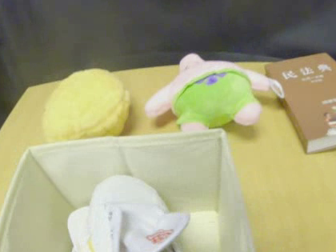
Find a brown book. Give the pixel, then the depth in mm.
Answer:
(327,102), 431 mm

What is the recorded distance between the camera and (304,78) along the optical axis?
0.51 meters

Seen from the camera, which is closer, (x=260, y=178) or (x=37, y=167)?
(x=37, y=167)

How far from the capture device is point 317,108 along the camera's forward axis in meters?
0.43

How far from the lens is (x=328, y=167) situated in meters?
0.38

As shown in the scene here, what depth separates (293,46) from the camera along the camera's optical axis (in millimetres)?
754

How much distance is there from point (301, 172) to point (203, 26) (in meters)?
0.58

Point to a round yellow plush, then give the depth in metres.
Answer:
(86, 104), 0.430 metres

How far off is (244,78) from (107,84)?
243 millimetres

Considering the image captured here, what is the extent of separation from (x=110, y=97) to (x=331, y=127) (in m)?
0.38

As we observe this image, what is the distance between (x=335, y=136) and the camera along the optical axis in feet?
1.24

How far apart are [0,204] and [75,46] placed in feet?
1.96

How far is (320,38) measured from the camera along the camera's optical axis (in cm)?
71.0

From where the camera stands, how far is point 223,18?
0.72m

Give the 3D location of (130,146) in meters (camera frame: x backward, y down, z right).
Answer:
(-0.233, 0.021, -0.033)

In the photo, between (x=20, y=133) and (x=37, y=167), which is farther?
(x=20, y=133)

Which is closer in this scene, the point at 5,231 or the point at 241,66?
the point at 5,231

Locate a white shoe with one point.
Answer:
[139,246]

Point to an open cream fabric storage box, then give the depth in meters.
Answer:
(152,160), 0.245 meters

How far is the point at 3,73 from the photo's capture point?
801 millimetres

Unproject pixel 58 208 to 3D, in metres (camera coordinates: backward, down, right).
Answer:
(-0.262, 0.100, -0.124)
